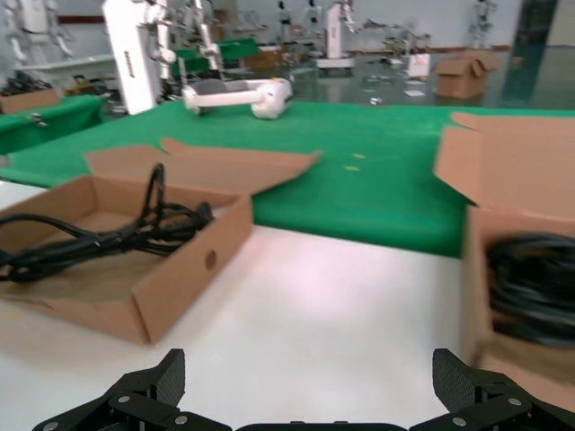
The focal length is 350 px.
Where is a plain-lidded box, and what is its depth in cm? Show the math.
Location: (464, 72)
Opposite edges: (437, 74), (488, 74)
Size in pixels = 488 − 437 = 51 px
True size ≈ 53.3 cm
Distance = focal length × true size ÷ size in pixels = 350 × 53.3 ÷ 51 = 365.8 cm
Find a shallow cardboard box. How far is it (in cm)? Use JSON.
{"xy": [30, 101], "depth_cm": 114.7}
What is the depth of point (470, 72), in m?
3.447
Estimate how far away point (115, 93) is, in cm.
549.3
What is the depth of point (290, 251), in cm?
36.7
